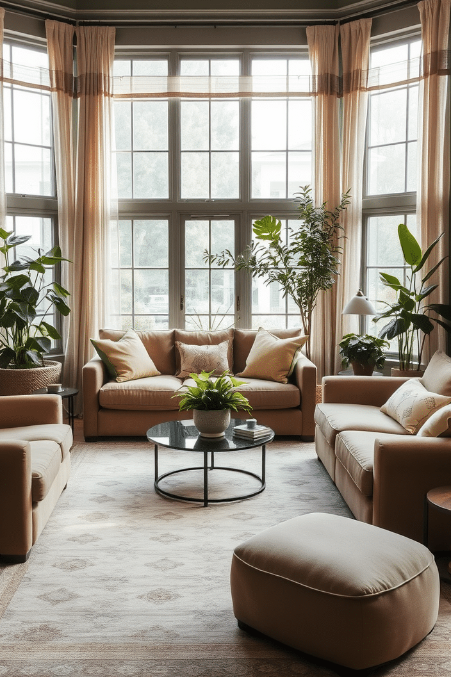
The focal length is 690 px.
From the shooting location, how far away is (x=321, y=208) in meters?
6.33

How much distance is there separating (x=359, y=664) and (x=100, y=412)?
3552mm

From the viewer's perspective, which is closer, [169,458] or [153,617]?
[153,617]

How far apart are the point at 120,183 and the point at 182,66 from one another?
1.29 meters

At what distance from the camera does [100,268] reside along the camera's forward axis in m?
6.41

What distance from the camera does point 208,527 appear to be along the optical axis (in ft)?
12.7

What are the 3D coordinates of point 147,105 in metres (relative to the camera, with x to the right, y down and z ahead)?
(-0.76, -2.28, 6.58)

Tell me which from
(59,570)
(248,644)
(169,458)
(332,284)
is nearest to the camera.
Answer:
(248,644)

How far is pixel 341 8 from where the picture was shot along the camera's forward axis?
6.35m

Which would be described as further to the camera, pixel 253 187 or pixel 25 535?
pixel 253 187

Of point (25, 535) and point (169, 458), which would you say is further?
point (169, 458)

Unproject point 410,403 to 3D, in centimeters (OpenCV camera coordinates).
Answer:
(112, 39, 420)

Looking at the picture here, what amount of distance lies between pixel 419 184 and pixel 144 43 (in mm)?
2925

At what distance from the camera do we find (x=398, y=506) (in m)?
3.39

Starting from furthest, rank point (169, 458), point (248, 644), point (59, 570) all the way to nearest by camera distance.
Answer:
point (169, 458), point (59, 570), point (248, 644)

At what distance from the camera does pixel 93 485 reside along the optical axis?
4.58 meters

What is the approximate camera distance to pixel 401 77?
609cm

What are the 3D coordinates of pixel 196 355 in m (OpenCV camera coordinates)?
(-0.26, 0.14, 6.03)

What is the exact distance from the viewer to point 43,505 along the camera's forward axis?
362 centimetres

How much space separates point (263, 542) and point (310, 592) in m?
0.31

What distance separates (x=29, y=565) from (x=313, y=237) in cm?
387

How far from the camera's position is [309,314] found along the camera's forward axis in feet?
20.6

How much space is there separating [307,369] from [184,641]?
314 cm
